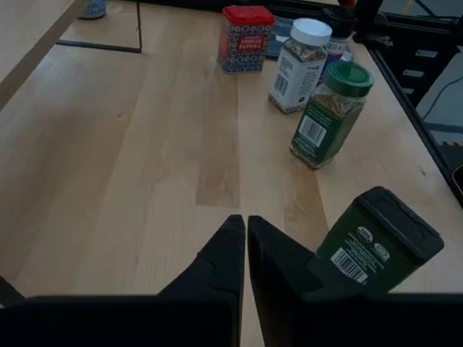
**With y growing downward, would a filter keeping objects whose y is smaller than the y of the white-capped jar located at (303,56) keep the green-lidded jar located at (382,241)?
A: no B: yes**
A: no

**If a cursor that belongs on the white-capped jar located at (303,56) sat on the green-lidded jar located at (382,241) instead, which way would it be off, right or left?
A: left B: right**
B: right

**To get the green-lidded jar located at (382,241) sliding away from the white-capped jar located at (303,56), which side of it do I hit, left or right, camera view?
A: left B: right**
A: left

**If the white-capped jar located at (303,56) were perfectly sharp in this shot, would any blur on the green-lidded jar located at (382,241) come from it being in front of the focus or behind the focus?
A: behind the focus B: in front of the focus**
B: in front of the focus

